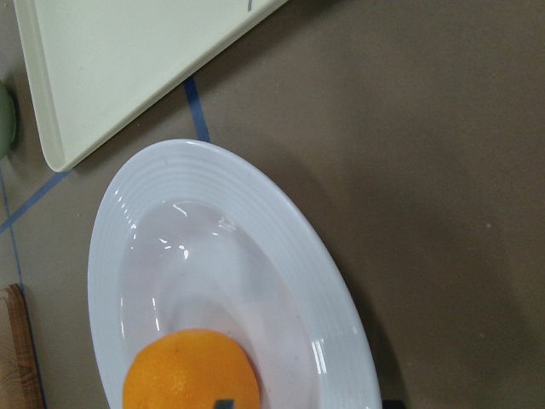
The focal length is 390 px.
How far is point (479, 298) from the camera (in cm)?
14.1
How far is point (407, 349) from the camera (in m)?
0.161
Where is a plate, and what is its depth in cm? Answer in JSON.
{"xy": [201, 244], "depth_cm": 23.0}
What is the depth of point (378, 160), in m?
0.162
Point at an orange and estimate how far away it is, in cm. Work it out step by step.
Location: (192, 368)
Edges: (129, 368), (251, 368)
Span in pixels = 251 - 129 = 122 px
Actual span ~ 6.4 cm
Depth = focal length * actual span / span in pixels = 390 * 6.4 / 122 = 20.5 cm
